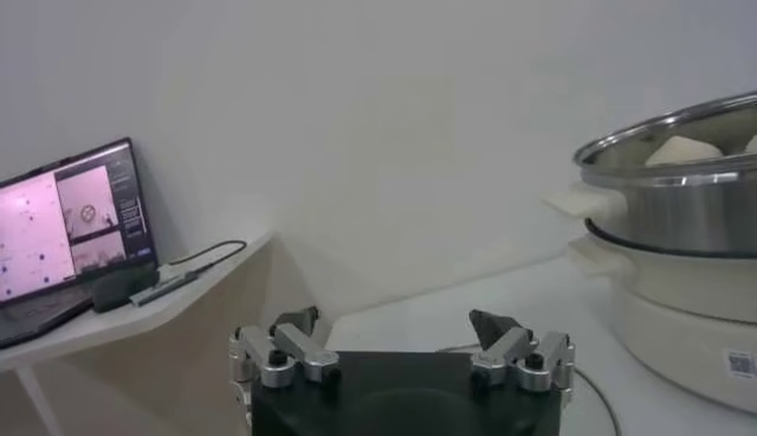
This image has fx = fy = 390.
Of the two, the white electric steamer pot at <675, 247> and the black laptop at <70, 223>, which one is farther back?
The black laptop
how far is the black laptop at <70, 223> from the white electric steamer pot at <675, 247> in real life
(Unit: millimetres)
924 mm
